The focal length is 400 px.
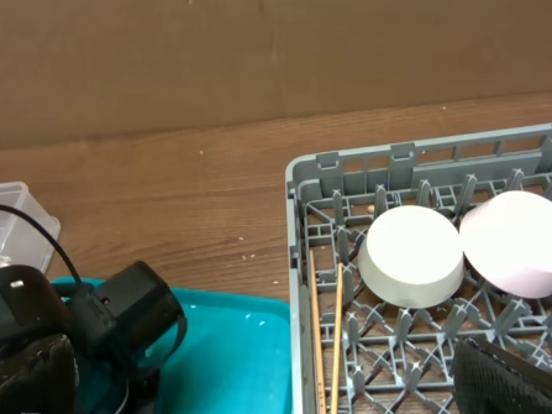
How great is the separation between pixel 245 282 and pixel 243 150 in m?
0.256

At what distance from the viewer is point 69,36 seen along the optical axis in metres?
0.628

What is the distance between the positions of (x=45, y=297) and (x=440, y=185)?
19.30 inches

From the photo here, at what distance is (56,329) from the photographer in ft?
0.844

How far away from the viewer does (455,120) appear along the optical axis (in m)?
0.658

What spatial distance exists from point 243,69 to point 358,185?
0.273 metres

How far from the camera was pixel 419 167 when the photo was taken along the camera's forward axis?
534 millimetres

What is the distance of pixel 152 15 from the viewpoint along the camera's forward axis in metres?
0.591

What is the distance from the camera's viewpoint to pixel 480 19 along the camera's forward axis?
1.873 ft

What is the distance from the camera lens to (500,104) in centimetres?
65.9

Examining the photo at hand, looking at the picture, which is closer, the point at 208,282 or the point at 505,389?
the point at 505,389

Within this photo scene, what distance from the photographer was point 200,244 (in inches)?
23.75

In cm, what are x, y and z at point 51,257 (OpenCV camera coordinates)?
(-36.6, 8.3, 63.9)

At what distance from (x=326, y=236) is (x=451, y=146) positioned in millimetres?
196

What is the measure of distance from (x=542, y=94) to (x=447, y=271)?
428 mm

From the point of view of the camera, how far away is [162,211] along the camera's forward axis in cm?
65.7

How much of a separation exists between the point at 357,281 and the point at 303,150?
0.258 meters

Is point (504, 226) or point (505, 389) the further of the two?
point (504, 226)

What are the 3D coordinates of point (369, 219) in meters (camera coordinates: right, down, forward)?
(0.129, 0.017, 0.554)

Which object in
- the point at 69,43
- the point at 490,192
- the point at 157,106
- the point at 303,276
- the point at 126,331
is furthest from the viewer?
the point at 157,106

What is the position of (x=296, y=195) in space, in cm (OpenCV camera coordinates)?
(2.7, -1.4, 52.1)

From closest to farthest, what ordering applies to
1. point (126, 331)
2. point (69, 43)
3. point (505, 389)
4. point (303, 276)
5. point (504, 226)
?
point (505, 389) < point (126, 331) < point (504, 226) < point (303, 276) < point (69, 43)

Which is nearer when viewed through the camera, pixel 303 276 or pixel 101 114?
pixel 303 276
